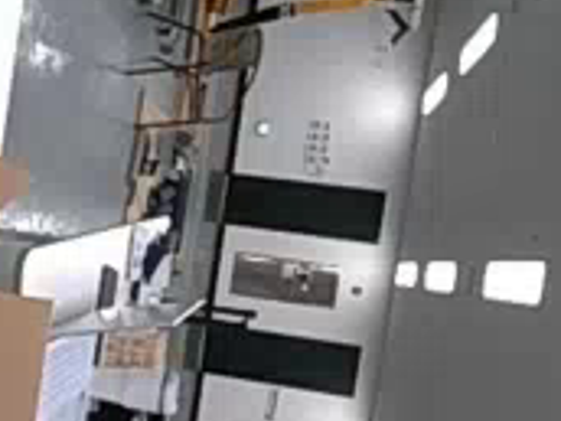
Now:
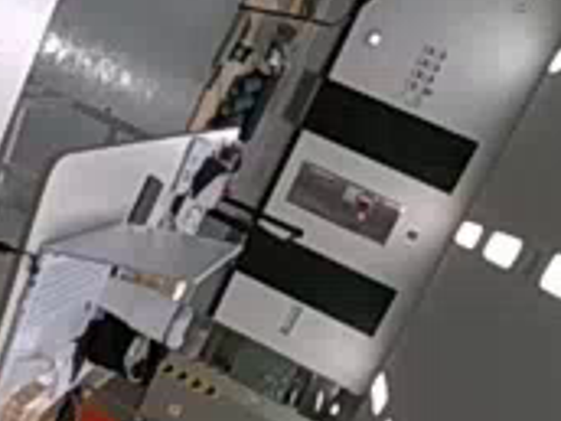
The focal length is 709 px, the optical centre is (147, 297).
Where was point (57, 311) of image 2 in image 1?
[57, 401]
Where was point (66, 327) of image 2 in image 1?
[70, 419]
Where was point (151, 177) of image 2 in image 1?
[106, 267]
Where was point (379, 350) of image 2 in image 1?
[364, 408]
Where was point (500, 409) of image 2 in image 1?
[492, 420]
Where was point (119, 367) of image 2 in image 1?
out of view
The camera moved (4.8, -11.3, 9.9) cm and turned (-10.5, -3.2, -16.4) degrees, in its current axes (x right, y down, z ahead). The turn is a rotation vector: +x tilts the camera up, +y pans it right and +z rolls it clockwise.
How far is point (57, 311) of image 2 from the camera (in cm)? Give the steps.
In image 1: (57, 401)
Lens distortion: small
With the camera's turn undone = (57, 401) rotated by (10.5, 3.2, 16.4) degrees = (90, 248)
Parallax in y = 248 - 311 = -63 px
Pixels from centre = 248 - 297 = -49 px
Depth = (focal length * move down - pixels from centre * move ahead) / parallax = (709 * (-11.3) - (-49) * 9.9) / (-63) = (-8011.7 - (-485.1)) / (-63) = -7526.6 / (-63) = 119.5 cm
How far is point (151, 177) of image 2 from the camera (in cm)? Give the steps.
In image 1: (106, 267)
Lens distortion: small
With the camera's turn undone = (106, 267) rotated by (10.5, 3.2, 16.4) degrees = (174, 131)
Parallax in y = 131 - 177 = -46 px
Pixels from centre = 131 - 297 = -166 px
Depth = (focal length * move down - pixels from centre * move ahead) / parallax = (709 * (-11.3) - (-166) * 9.9) / (-46) = (-8011.7 - (-1643.4)) / (-46) = -6368.3 / (-46) = 138.4 cm
